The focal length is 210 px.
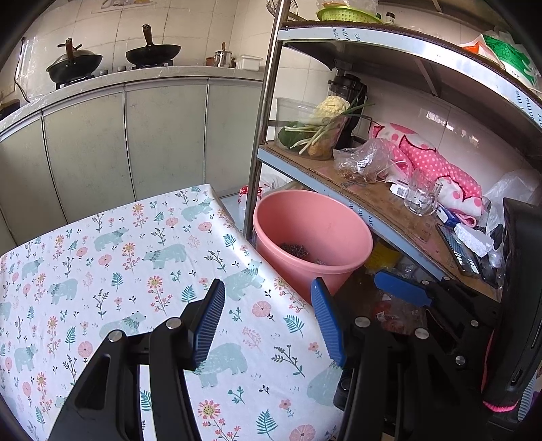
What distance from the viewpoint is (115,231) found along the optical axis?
281mm

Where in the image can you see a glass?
(420, 197)

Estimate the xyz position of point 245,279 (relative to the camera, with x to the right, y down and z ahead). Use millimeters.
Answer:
(-31, 63, 264)

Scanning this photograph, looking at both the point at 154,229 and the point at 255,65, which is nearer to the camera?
the point at 154,229

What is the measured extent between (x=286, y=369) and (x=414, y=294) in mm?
139

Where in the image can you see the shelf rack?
[373,200]

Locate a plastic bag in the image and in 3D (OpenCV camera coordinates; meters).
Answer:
[362, 159], at (0.215, -0.162, 0.427)

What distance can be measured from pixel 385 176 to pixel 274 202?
0.34 meters

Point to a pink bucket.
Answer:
[312, 234]

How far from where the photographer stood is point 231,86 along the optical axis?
0.86m

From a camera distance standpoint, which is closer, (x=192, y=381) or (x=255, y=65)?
(x=192, y=381)

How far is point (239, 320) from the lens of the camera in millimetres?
216

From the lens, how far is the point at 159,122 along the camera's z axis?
2.466ft

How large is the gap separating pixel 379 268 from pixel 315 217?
36.2 centimetres

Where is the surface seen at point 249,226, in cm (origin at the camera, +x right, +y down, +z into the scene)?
(-7.6, -1.8, 83.1)

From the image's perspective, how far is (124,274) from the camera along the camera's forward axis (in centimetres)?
23.0

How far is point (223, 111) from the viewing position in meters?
0.92

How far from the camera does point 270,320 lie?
0.725 feet

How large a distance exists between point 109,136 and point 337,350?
0.99 metres

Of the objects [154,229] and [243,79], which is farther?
[243,79]

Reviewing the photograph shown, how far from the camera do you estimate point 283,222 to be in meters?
0.47
